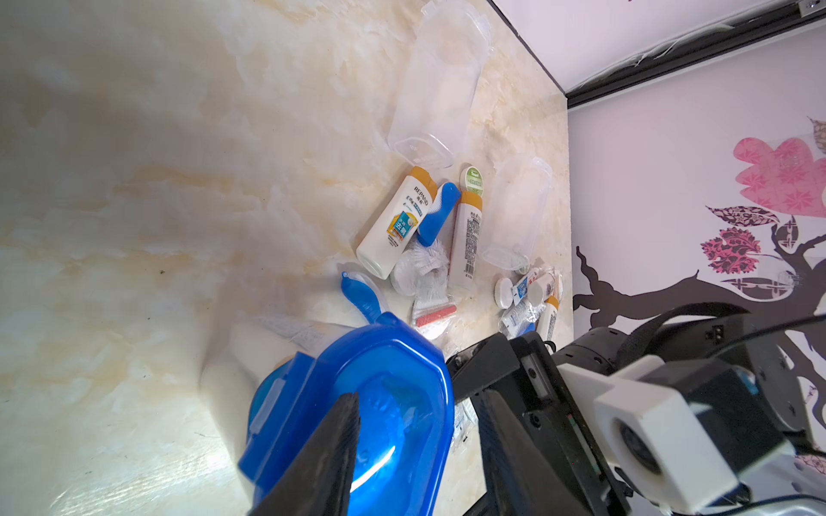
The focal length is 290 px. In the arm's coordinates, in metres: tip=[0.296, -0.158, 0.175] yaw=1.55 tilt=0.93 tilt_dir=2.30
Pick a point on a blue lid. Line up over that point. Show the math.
Blue lid: at (383, 362)
Spot straight below the gripper: (377, 393)
Gap right in the picture ≈ 0.003 m
Gap up in the picture ≈ 0.010 m
Picture right, in the arm's axes = (cos(yaw), sin(yaw)) = (cos(1.55), sin(1.55)) = (0.021, 1.000)
Picture up, in the arm's axes = (-sin(yaw), cos(yaw)) = (-1.000, 0.021)
Move = gap right · picture right + gap up · picture up = 0.003 · (0.021, 1.000) + 0.010 · (-1.000, 0.021) = (-0.010, 0.003) m
Goal = tip + move = (0.296, -0.158) + (-0.010, 0.003) = (0.286, -0.155) m
Distance to move = √((-0.010)² + 0.003²) = 0.010 m
Lined up before the move (within 0.02 m)? 0.010 < 0.02, so yes
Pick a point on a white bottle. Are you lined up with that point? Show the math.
White bottle: at (380, 250)
Spot straight below the gripper: (377, 393)
Gap right in the picture ≈ 0.092 m
Gap up in the picture ≈ 0.067 m
Picture right, in the arm's axes = (cos(yaw), sin(yaw)) = (cos(1.55), sin(1.55)) = (0.021, 1.000)
Picture up, in the arm's axes = (-sin(yaw), cos(yaw)) = (-1.000, 0.021)
Move = gap right · picture right + gap up · picture up = 0.092 · (0.021, 1.000) + 0.067 · (-1.000, 0.021) = (-0.065, 0.093) m
Goal = tip + move = (0.296, -0.158) + (-0.065, 0.093) = (0.231, -0.065) m
Distance to move = √((-0.065)² + 0.093²) = 0.113 m
Lined up (within 0.02 m)? 0.113 ≥ 0.02, so no
